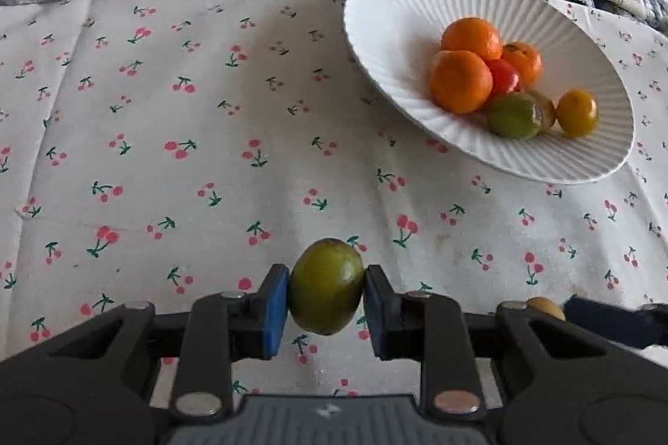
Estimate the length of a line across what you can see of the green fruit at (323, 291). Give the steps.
Actual size ≈ 3.2 cm
Opposite edges: (314, 332), (337, 239)
Size in pixels = √((337 − 314)² + (332 − 239)²) = 96 px
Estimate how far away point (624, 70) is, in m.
0.350
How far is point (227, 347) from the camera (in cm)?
7.8
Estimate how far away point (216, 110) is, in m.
0.252
